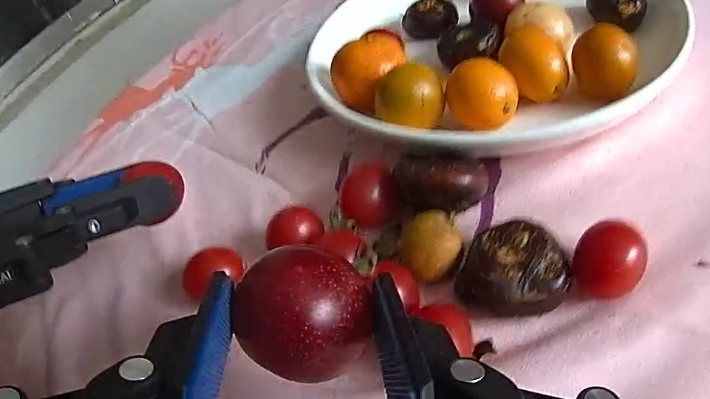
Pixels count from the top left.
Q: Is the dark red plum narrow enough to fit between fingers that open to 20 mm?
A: no
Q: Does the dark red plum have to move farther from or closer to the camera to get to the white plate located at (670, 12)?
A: farther
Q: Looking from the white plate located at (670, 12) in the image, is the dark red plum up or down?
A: down
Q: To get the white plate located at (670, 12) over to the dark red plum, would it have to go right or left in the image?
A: left
